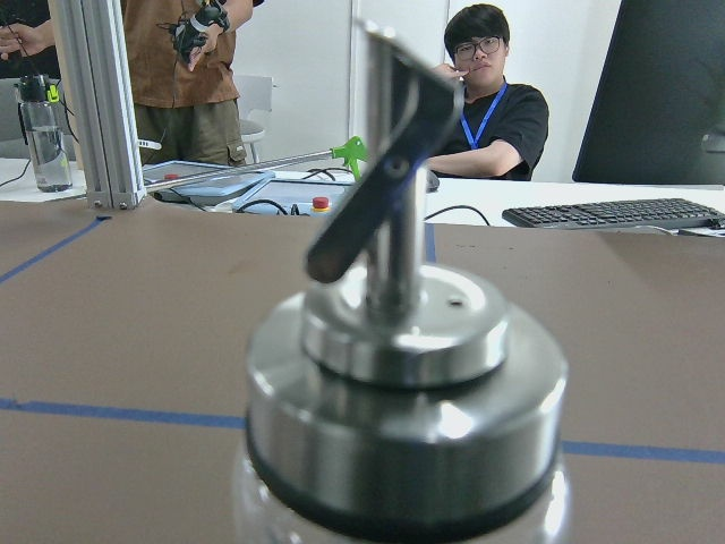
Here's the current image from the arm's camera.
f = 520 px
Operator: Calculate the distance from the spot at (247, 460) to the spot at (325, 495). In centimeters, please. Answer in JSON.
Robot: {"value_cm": 1.7}
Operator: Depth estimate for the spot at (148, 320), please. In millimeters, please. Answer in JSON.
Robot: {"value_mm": 421}
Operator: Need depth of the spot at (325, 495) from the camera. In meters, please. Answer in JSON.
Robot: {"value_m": 0.071}
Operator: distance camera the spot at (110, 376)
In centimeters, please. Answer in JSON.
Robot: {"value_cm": 35.1}
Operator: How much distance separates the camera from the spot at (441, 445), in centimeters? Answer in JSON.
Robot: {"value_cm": 6.7}
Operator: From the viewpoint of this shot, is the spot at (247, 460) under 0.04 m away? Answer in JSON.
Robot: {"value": false}
